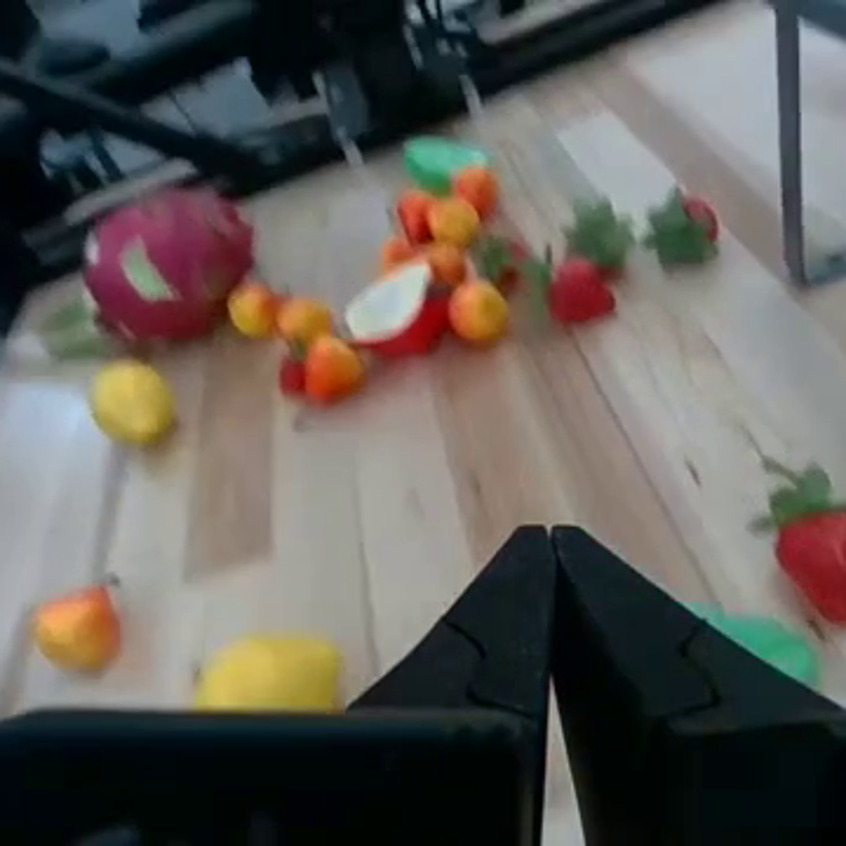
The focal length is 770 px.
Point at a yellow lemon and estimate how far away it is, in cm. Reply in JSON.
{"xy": [271, 673], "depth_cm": 25.3}
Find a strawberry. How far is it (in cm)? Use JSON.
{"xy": [830, 529], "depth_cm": 23.2}
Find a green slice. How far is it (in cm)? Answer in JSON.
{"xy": [438, 156], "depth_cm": 51.7}
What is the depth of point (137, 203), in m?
0.457
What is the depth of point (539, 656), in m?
0.067
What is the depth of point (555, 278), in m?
0.381
